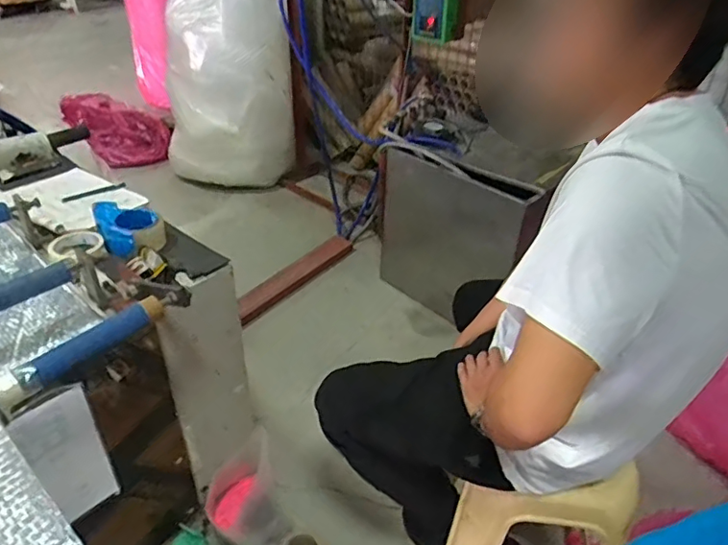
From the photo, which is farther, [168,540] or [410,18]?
[410,18]

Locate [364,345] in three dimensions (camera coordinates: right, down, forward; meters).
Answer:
(0.002, 0.272, 2.048)

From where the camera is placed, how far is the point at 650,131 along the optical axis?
0.604 metres

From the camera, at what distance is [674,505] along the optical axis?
1463 millimetres

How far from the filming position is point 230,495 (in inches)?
52.27

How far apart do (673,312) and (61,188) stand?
1272mm

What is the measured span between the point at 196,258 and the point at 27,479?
1.806 feet

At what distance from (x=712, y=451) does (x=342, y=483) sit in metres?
1.017

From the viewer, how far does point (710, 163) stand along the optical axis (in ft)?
2.182

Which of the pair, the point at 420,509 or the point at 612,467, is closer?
the point at 612,467

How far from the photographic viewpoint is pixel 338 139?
289.7 centimetres

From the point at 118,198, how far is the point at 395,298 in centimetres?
116.2

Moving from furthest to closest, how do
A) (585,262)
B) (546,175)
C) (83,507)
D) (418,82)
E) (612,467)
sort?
(418,82), (546,175), (83,507), (612,467), (585,262)

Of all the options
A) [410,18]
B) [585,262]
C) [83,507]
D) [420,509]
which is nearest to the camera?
[585,262]

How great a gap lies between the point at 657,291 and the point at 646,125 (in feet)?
0.588

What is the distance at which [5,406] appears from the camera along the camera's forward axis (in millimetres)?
651

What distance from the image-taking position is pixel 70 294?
94.9 cm

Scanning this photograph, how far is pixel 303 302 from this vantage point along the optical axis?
215.1cm

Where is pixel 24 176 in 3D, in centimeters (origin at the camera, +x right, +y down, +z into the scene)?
(-83.3, -23.7, 135.6)

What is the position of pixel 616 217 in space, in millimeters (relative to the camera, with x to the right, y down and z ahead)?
(264, -58, 580)

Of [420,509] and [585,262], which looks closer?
[585,262]

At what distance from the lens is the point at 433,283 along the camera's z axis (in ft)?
6.870

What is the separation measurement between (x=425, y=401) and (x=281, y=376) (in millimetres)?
1128
